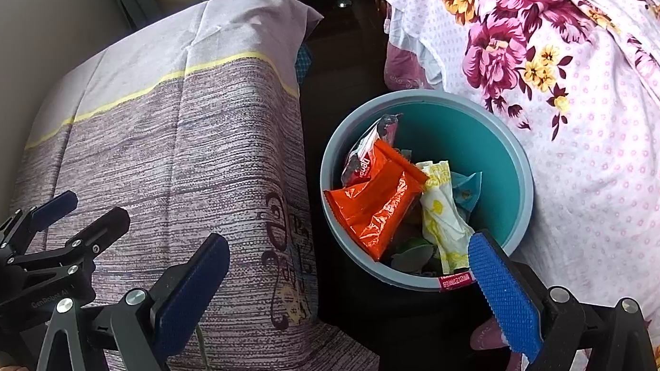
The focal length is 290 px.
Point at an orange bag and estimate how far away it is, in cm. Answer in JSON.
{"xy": [371, 210], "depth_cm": 26.7}
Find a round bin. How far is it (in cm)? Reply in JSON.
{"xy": [442, 126], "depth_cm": 38.0}
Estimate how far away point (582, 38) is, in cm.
21.9
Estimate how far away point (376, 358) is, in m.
0.25
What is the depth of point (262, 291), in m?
0.20
